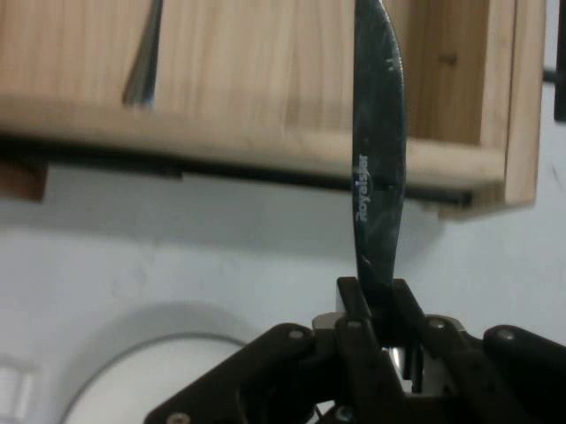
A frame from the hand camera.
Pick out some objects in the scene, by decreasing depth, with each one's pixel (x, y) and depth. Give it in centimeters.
- wooden drawer: [265, 84], 38.4 cm
- metal utensil: [139, 91], 37.9 cm
- white round plate: [125, 391], 35.3 cm
- white plastic object: [18, 377], 34.6 cm
- metal utensil: [379, 115], 17.0 cm

